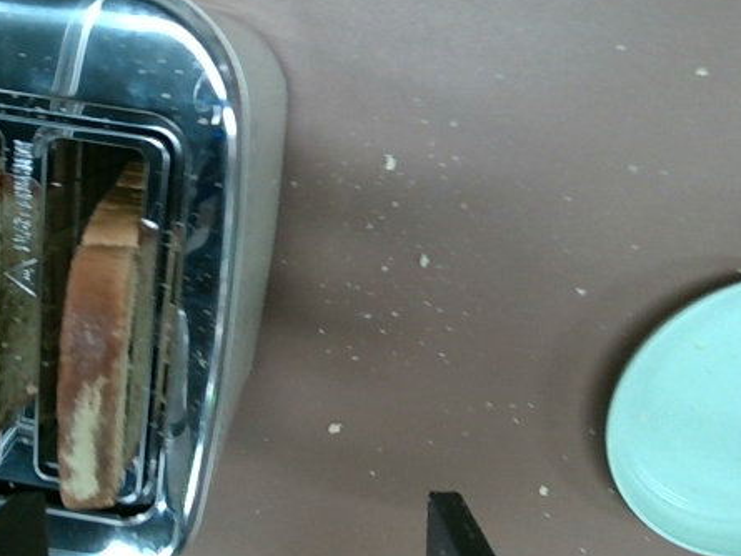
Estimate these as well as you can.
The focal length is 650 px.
Would the horizontal pixel coordinate of the centre be smaller than that of the toaster?
No.

If the toaster were moved to the opposite side of the gripper, would it then be to the right of the gripper from the camera's view?
Yes.

If the blue plate located at (710,403) were dragged vertically to the bottom of the photo, would the bottom-right quarter contain it?
Yes.

If you faced the camera, which of your ears, right or left, would be nearer to the blue plate located at (710,403)?
Left.

